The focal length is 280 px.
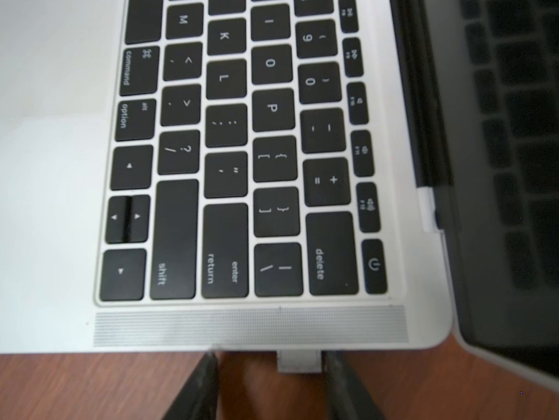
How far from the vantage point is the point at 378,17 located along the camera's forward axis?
0.385 ft

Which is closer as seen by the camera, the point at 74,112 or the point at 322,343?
the point at 322,343

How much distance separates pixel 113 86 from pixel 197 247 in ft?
0.249

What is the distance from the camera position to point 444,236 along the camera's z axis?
3.88 inches

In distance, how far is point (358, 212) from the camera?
0.102 metres

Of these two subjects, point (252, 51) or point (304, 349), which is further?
point (252, 51)

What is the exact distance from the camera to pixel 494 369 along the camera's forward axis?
0.095 meters

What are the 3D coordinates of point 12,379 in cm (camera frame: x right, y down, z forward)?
(-10.0, 5.9, 10.5)

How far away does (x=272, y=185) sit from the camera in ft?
0.348

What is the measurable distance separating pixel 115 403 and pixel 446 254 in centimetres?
12.7

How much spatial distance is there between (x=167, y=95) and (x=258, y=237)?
6.8 centimetres

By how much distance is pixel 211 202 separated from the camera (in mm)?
106

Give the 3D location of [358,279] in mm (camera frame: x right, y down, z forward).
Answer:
(27, 23, 98)

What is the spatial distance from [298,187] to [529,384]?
9.8cm

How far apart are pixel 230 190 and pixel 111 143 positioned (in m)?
0.054

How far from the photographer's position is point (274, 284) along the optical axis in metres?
0.099

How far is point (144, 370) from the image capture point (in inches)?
4.01

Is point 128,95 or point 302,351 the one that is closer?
point 302,351

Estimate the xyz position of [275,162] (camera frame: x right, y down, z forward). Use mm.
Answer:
(-2, -17, 107)

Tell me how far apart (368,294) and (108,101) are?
0.414ft

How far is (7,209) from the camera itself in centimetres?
11.1
